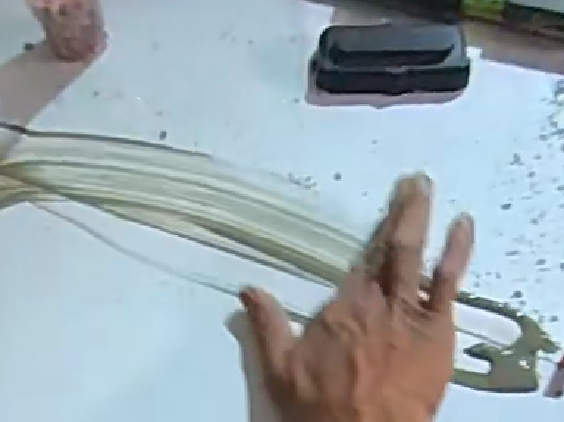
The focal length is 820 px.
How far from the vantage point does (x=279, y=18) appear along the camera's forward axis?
0.63 m

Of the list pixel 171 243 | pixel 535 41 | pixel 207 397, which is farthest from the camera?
pixel 535 41

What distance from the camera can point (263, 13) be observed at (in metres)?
0.63

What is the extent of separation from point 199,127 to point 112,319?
15.1 cm

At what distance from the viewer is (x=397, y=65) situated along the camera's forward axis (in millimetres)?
586

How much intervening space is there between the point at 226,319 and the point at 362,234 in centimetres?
10.3

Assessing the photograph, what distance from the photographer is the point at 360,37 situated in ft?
1.95

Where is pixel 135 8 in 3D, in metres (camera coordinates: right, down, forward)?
(-0.105, -0.146, 0.634)

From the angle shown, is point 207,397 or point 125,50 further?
point 125,50

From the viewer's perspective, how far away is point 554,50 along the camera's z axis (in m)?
0.60

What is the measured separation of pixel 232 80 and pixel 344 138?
9.3cm

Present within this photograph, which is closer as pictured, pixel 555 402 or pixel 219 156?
pixel 555 402

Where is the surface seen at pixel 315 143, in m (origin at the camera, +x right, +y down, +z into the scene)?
(0.023, -0.046, 0.575)

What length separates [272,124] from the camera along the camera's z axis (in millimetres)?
586

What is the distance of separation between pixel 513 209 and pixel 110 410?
28.5 cm

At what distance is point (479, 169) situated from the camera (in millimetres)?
556

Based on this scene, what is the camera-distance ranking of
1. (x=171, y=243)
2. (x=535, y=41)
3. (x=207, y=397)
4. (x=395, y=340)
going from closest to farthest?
(x=395, y=340)
(x=207, y=397)
(x=171, y=243)
(x=535, y=41)

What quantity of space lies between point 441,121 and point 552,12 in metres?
0.12

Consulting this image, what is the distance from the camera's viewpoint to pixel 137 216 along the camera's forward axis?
0.56 m

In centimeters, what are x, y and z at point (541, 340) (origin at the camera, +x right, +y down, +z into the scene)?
(15.8, 7.8, 48.5)

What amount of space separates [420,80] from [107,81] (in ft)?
0.73

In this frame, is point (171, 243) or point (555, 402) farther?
point (171, 243)

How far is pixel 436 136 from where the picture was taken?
0.57 m
